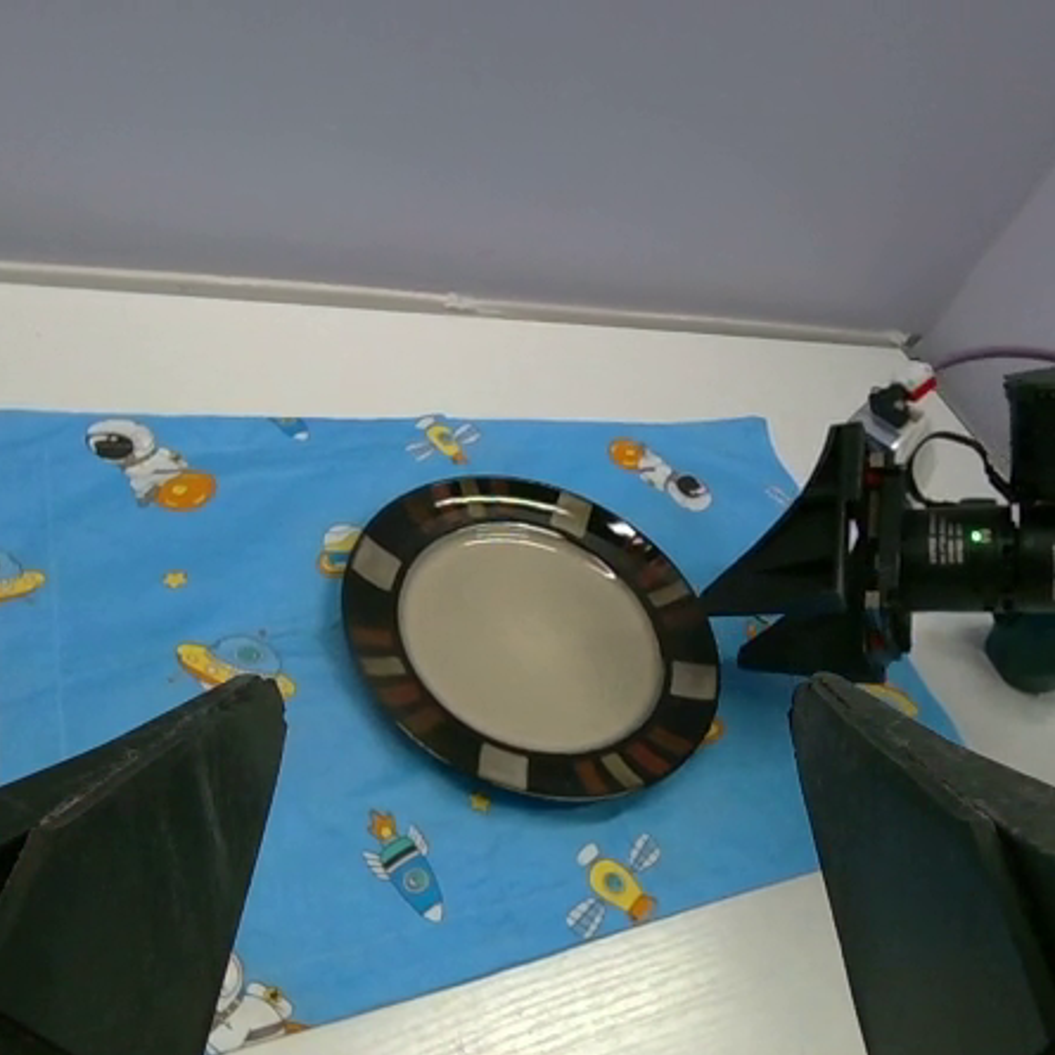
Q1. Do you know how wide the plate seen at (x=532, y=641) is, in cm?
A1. About 22.2 cm.

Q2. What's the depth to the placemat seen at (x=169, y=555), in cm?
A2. Its depth is about 48.8 cm.

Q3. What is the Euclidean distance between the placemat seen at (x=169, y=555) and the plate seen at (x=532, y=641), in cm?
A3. That's roughly 20.1 cm.

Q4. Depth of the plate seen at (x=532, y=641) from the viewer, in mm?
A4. About 535 mm.

